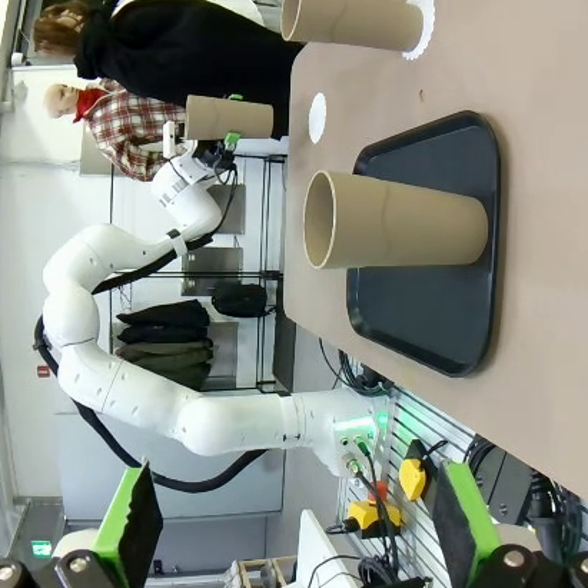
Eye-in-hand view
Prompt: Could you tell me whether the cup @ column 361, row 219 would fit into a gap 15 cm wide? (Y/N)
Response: Y

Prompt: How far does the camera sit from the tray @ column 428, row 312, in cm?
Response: ~56 cm

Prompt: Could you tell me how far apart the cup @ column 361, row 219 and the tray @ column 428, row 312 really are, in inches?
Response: ~8 in

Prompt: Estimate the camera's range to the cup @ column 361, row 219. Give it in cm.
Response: ~41 cm

